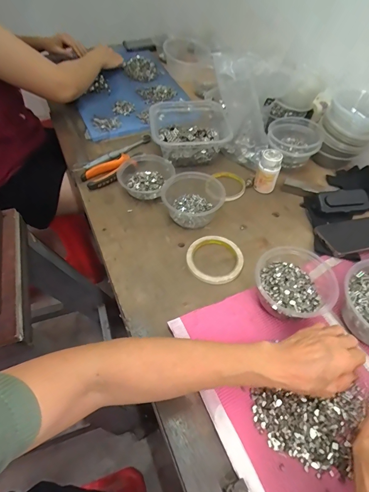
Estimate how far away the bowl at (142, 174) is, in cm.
64.3
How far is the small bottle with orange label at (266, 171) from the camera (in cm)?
62.8
